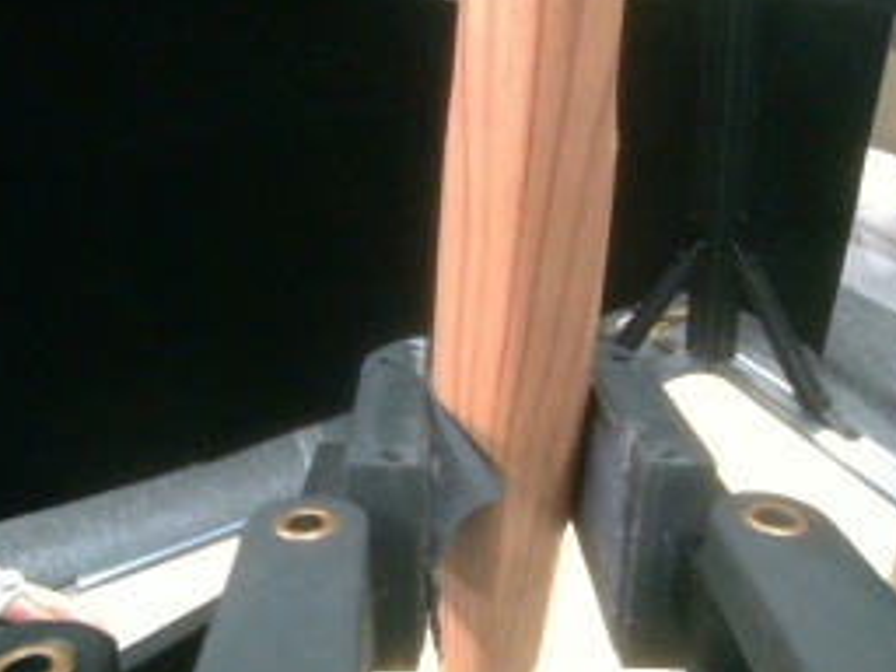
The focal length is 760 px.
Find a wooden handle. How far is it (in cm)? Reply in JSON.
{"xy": [530, 134], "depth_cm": 7.2}
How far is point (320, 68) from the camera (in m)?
1.04
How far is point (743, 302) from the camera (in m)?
1.54
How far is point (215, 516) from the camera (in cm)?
135.5
